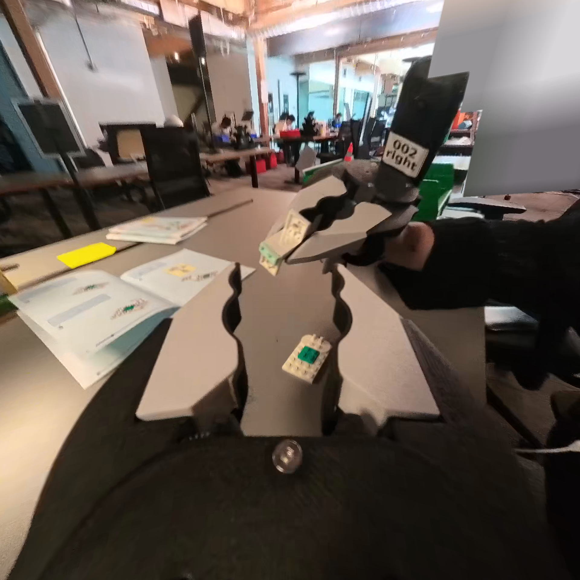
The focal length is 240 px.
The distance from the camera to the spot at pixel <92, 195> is 13ft.
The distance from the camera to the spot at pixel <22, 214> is 12ft.
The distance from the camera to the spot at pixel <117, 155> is 7ft.
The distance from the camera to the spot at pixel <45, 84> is 11ft.
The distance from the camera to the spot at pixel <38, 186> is 5ft.
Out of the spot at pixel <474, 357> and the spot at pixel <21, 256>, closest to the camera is the spot at pixel <474, 357>.
